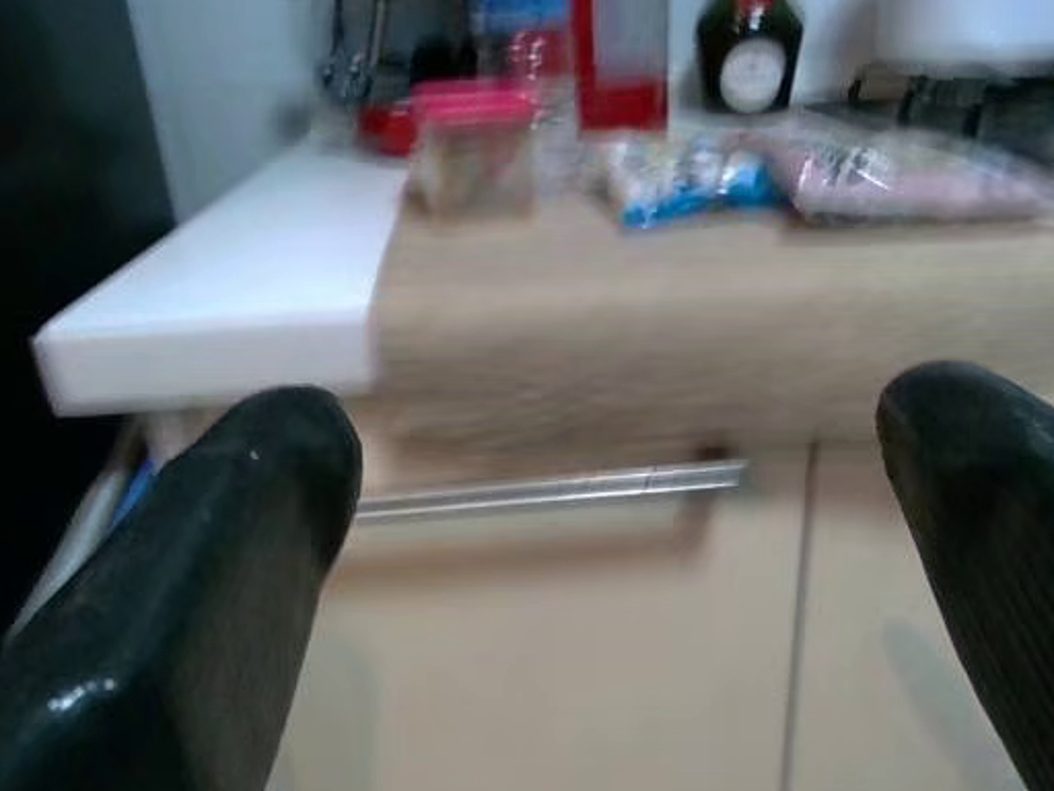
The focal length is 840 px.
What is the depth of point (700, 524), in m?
0.395
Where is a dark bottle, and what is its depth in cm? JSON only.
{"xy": [750, 29], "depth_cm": 72.4}
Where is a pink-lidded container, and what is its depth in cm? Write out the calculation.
Pixel: (474, 122)
Endpoints: (418, 149), (530, 149)
Size in pixels = 530 - 418 = 112 px
Real size ~ 5.8 cm
Distance from the camera = focal length * real size / size in pixels = 840 * 5.8 / 112 = 43.5 cm
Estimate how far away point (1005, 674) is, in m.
0.075
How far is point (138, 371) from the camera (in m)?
0.330
